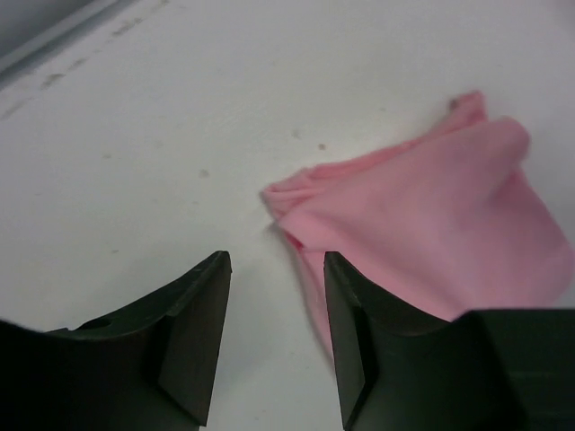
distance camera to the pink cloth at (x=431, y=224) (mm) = 319
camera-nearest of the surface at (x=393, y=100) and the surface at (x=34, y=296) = surface at (x=34, y=296)
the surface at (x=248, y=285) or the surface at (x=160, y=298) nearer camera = surface at (x=160, y=298)
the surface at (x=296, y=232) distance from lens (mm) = 301
